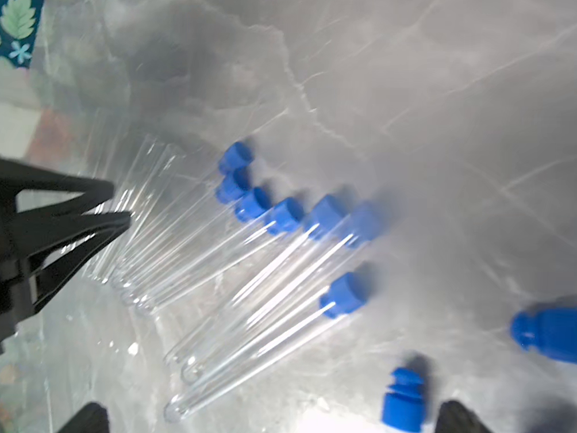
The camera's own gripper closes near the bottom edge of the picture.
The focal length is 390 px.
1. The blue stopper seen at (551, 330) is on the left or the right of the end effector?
Right
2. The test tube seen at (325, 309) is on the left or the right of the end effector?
Right
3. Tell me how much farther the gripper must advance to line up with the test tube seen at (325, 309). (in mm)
78 millimetres
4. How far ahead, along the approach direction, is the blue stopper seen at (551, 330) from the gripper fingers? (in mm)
31 millimetres
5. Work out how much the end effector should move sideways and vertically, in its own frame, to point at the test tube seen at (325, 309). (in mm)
Right: 29 millimetres, down: 33 millimetres
